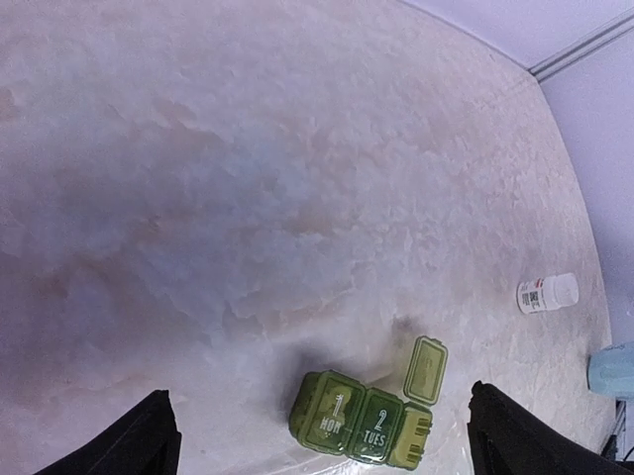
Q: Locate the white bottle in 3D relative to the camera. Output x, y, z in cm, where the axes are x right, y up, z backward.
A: (21.7, -5.0, -27.0)
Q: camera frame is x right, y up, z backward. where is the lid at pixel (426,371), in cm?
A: (6.7, -8.3, -20.0)
